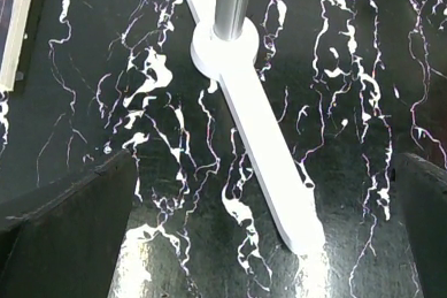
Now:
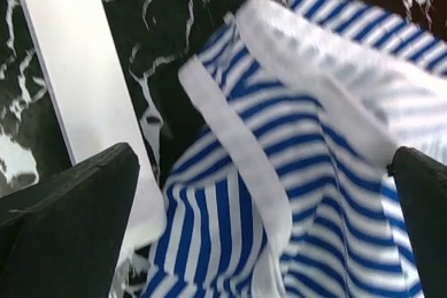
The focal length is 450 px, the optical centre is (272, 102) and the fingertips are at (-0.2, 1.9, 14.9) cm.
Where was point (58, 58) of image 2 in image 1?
[260, 154]
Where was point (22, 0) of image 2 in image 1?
[239, 128]
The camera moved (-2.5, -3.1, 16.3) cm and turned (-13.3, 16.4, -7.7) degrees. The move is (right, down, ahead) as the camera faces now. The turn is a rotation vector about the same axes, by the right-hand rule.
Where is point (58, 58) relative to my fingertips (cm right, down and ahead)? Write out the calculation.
Match in image 1: (260, 154)
Lens distortion: small
Without the rotation = (260, 154) rotated by (13.3, -16.4, 7.7) degrees = (126, 37)
Disparity in x = 126 − 58 = 68 px
Pixels from centre = 126 − 272 = -146 px
Depth = (focal length × move right − pixels from centre × move ahead) ÷ disparity = (450 × (-2.5) − (-146) × 16.3) ÷ 68 = (-1125 − (-2379.8)) ÷ 68 = 1254.8 ÷ 68 = 18.5 cm
Right of the camera = (x − centre x) × depth ÷ focal length = (58 − 272) × 18.5 ÷ 450 = -8.8 cm
Down from the camera = (y − centre y) × depth ÷ focal length = (58 − 102) × 18.5 ÷ 450 = -1.8 cm
From the fingertips = (right, down, depth) − fingertips = (-8.8, -1.8, 18.5) − (-0.2, 1.9, 14.9) = (-8.6, -3.7, 3.6) cm
Would closing now pinch that exact spot? no
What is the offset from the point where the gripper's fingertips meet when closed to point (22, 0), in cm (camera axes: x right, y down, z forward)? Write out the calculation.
Match in image 1: (239, 128)
Lens distortion: small
Without the rotation = (239, 128) rotated by (13.3, -16.4, 7.7) degrees = (105, 6)
Disparity in x = 105 − 22 = 83 px
Pixels from centre = 105 − 272 = -167 px
Depth = (focal length × move right − pixels from centre × move ahead) ÷ disparity = (450 × (-2.5) − (-167) × 16.3) ÷ 83 = (-1125 − (-2722.1)) ÷ 83 = 1597.1 ÷ 83 = 19.2 cm
Right of the camera ≈ -10.8 cm
Down from the camera ≈ -4.4 cm
From the fingertips = (right, down, depth) − fingertips = (-10.8, -4.4, 19.2) − (-0.2, 1.9, 14.9) = (-10.6, -6.3, 4.3) cm
Would closing now pinch that exact spot? no
